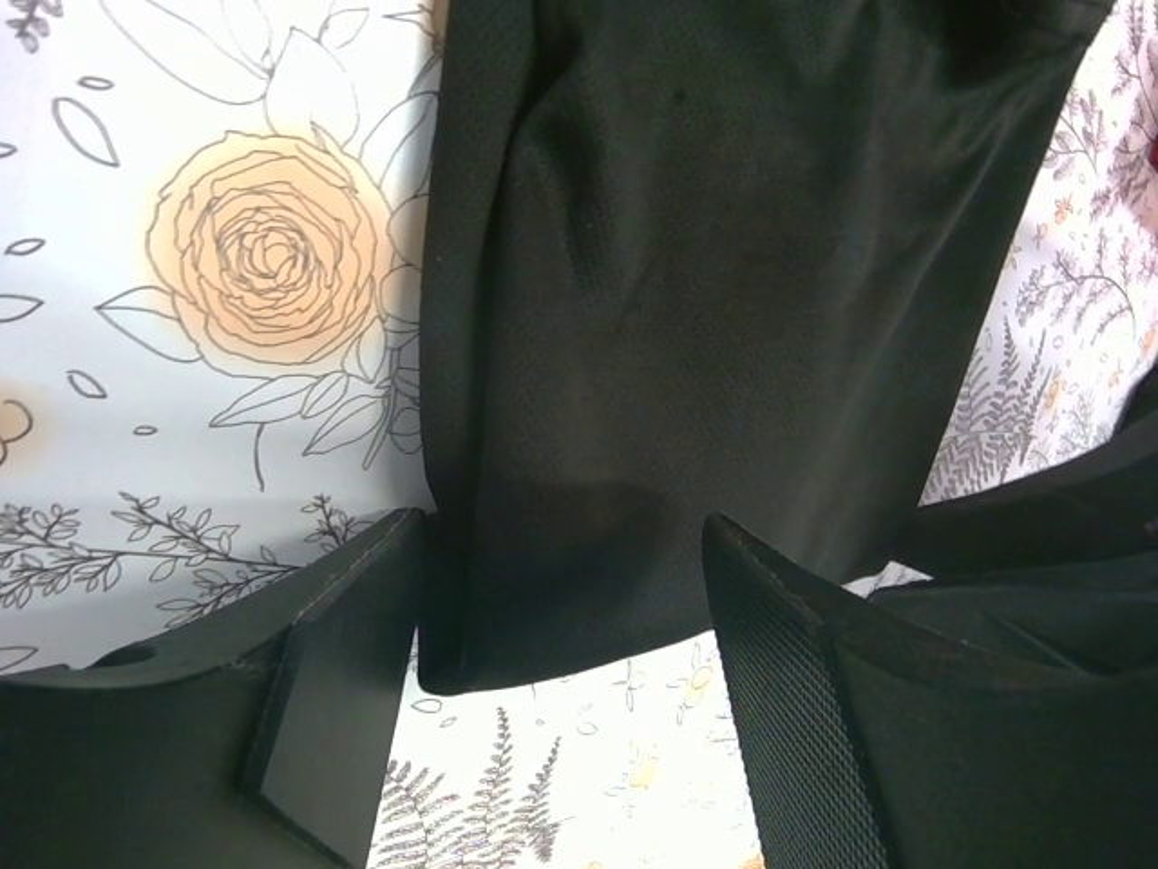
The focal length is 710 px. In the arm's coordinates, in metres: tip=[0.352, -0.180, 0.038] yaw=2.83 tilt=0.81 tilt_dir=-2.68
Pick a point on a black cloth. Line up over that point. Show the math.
Black cloth: pixel (721, 221)
Spot straight below the gripper: (530, 509)
Gap right in the picture ≈ 0.057 m
Gap up in the picture ≈ 0.059 m
Picture right, in the arm's axes = (cos(yaw), sin(yaw)) = (cos(2.83), sin(2.83)) = (-0.952, 0.307)
Picture up, in the arm's axes = (-sin(yaw), cos(yaw)) = (-0.307, -0.952)
Move = gap right × picture right + gap up × picture up = 0.057 × (-0.952, 0.307) + 0.059 × (-0.307, -0.952) = (-0.072, -0.039) m
Goal = tip + move = (0.352, -0.180) + (-0.072, -0.039) = (0.280, -0.219) m
Distance to move = √((-0.072)² + (-0.039)²) = 0.082 m
Already lined up (within 0.02 m)? 0.082 ≥ 0.02, so no
